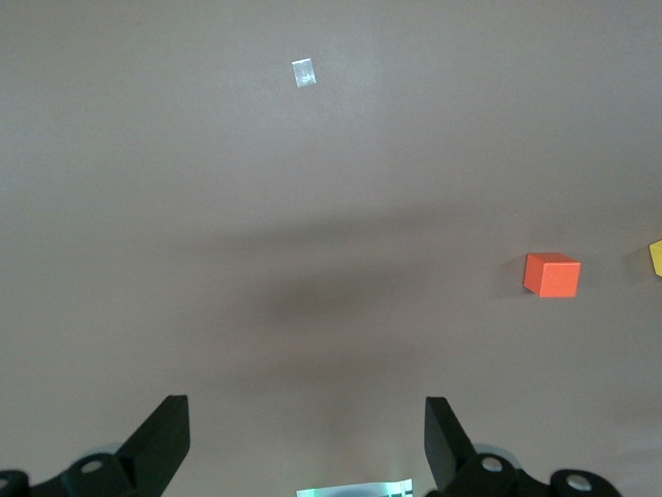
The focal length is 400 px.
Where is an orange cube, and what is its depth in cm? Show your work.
Location: (550, 273)
Edge pixels: (551, 253), (551, 296)
Span in pixels = 296 - 253 = 43 px
Actual span: about 6.1 cm
Distance = focal length * actual span / span in pixels = 400 * 6.1 / 43 = 56.7 cm
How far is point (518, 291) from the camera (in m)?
0.58
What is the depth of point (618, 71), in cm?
50.7
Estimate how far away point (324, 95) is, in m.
0.50
